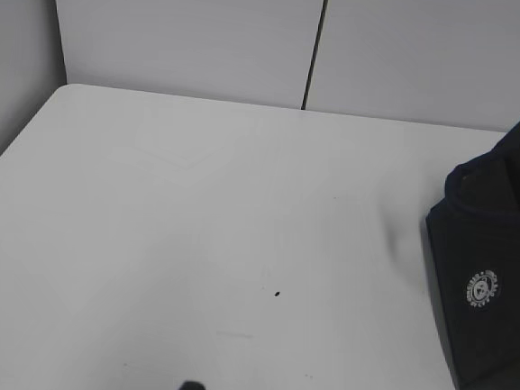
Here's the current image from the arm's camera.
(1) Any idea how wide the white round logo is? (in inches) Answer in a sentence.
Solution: To fit around the white round logo, the fingers should spread 0.9 inches.
